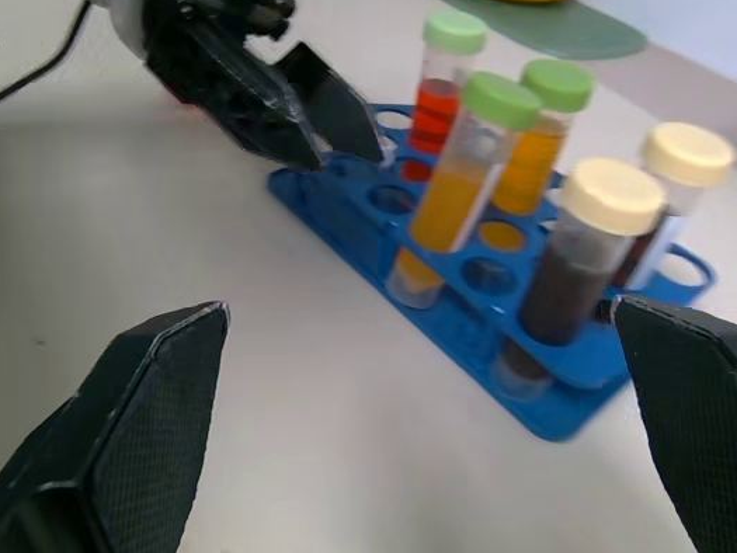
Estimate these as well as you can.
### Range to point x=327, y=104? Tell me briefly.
Close to 0.284 m.

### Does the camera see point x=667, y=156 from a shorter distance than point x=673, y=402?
no

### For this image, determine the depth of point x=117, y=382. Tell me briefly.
About 0.066 m.

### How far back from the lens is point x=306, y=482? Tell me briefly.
Maybe 0.218 m.

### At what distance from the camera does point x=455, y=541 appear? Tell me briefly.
Estimated at 0.207 m.

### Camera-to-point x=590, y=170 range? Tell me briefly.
Estimated at 0.208 m.

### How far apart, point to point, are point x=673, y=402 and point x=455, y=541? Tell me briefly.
About 0.150 m.

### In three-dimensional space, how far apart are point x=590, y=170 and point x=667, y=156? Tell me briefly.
Close to 0.054 m.

